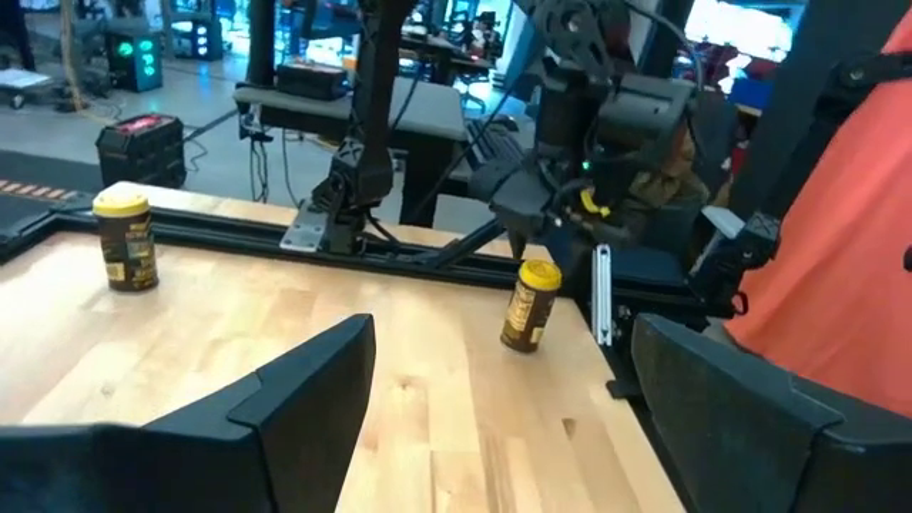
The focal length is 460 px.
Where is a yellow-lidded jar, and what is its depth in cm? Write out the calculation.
Pixel: (536, 289)
Edge pixels: (518, 349), (545, 260)
Size in the image = √((545 − 518)² + (349 − 260)²) = 93 px
Physical size ≈ 11.4 cm
Depth = focal length × physical size / size in the image = 460 × 11.4 / 93 = 56.4 cm
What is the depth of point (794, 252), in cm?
207.8
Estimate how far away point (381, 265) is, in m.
0.667
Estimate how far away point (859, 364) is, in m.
1.794
